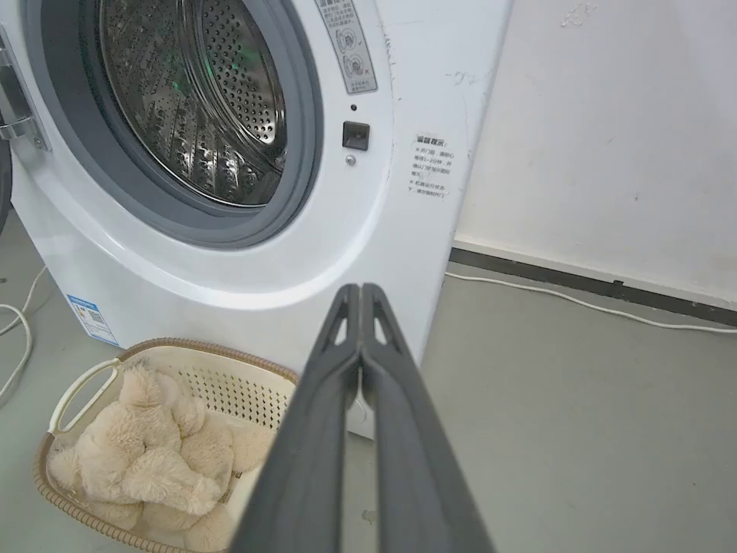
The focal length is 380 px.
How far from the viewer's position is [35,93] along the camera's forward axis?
395mm

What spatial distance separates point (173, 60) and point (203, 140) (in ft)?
0.31

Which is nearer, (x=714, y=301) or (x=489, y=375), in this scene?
(x=489, y=375)

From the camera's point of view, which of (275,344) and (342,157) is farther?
(275,344)

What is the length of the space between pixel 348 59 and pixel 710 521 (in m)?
0.79

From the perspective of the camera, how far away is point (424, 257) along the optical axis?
34.5 centimetres

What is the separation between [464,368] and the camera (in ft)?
2.41

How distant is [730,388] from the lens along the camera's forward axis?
2.411 feet

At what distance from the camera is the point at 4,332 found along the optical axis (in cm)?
71.2

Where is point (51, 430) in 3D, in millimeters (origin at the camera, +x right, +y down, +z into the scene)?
(-378, 184, 421)

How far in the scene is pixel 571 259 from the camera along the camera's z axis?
2.872 ft

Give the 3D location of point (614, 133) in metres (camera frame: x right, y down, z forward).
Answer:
(0.454, -0.266, 0.705)

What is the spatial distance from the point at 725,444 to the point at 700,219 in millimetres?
415

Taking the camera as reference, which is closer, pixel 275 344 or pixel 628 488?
pixel 275 344

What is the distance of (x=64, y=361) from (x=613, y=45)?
3.694 ft

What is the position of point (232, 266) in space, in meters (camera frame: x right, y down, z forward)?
(-0.171, -0.012, 0.464)

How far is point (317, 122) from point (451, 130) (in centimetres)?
12.0

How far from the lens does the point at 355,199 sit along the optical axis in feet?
1.15

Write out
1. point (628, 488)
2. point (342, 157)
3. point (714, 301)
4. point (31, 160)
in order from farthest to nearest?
point (714, 301) → point (628, 488) → point (31, 160) → point (342, 157)

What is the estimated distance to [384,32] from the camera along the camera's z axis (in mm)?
249

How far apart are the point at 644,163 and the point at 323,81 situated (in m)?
0.70

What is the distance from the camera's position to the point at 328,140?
328 mm

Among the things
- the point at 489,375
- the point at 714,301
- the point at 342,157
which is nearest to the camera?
the point at 342,157
